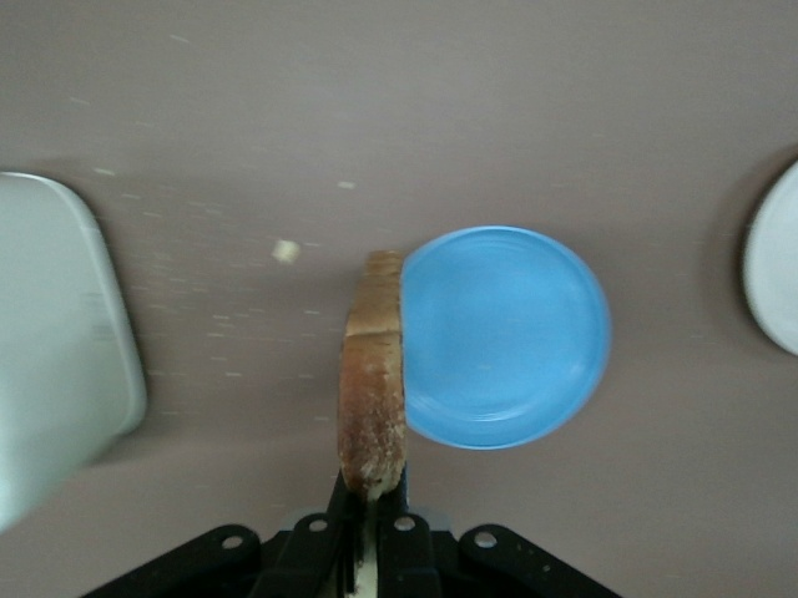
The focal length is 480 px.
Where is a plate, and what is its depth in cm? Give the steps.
Location: (505, 314)
Opposite edges: (502, 226), (510, 446)
Apparent span = sqrt((510 - 502)**2 + (446 - 226)**2) = 220 px
Physical span ~ 19.6 cm
Depth = focal length * physical span / apparent span = 480 * 19.6 / 220 = 42.8 cm
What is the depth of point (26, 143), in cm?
38.1
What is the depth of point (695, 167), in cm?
39.6
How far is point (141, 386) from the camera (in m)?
0.428
